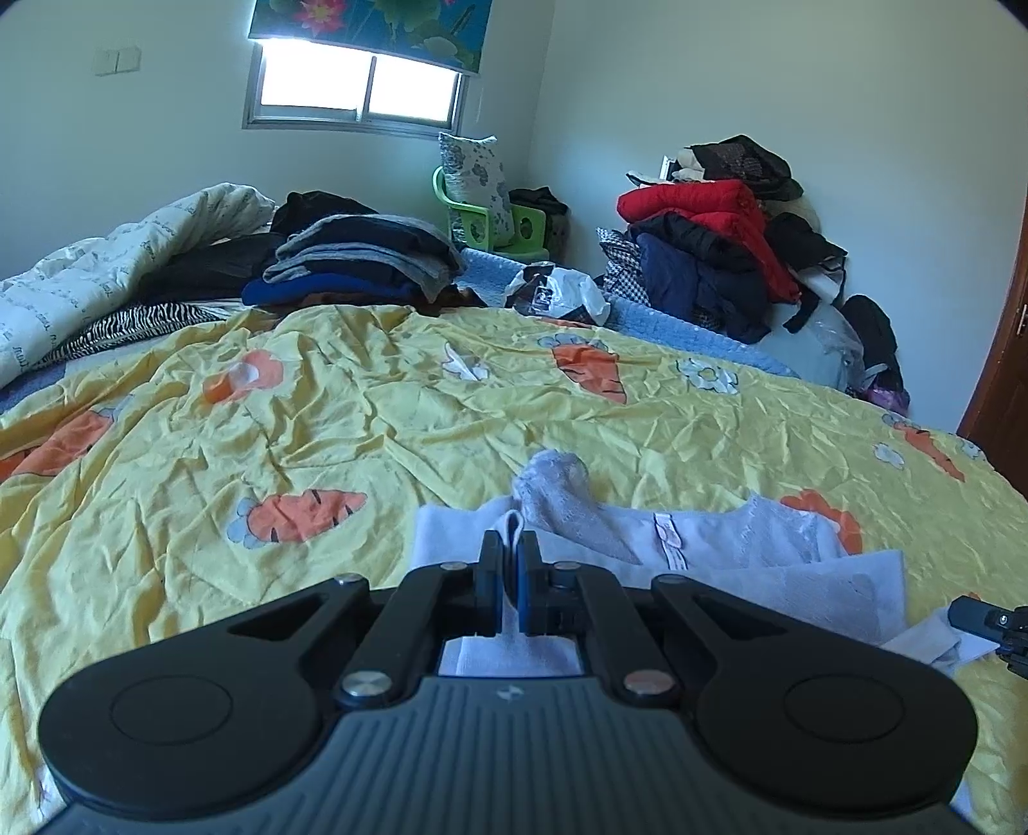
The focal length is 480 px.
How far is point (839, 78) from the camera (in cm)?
131.5
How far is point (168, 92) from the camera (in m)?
1.108
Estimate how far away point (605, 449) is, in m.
0.426
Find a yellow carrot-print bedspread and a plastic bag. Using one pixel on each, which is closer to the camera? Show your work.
Yellow carrot-print bedspread: pixel (184, 485), depth ≈ 28.4 cm
Plastic bag: pixel (544, 288), depth ≈ 81.4 cm
Comparison: 28.4 < 81.4
Answer: yellow carrot-print bedspread
